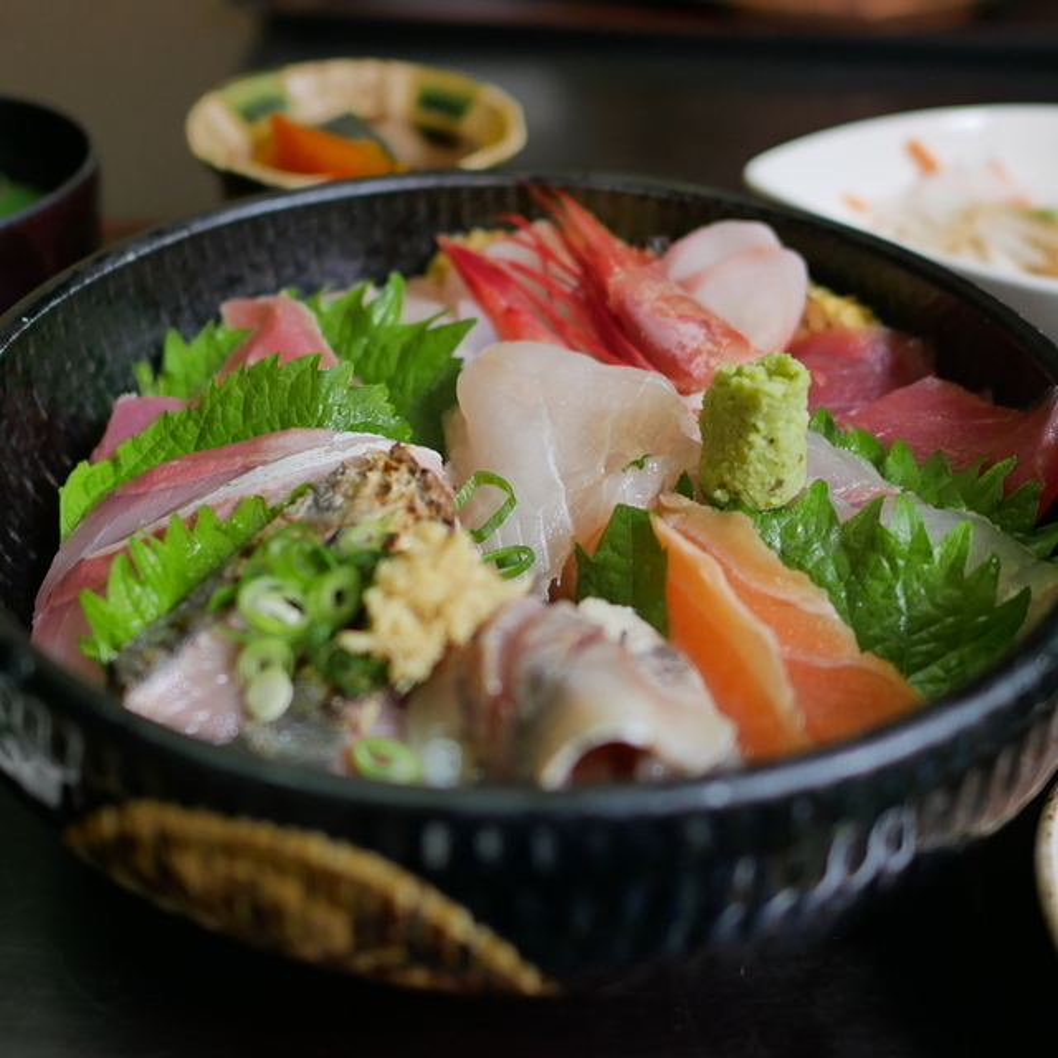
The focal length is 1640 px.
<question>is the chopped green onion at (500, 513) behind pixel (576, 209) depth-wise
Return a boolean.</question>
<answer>False</answer>
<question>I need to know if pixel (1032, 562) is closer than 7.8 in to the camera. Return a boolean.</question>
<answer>False</answer>
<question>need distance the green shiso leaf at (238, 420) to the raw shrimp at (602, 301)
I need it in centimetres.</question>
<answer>8.0 cm.</answer>
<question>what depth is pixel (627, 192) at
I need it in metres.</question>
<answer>0.354 m.</answer>
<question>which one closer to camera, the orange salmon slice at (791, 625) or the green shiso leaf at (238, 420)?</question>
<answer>The orange salmon slice.</answer>
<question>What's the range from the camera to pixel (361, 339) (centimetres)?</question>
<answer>32.5 cm.</answer>
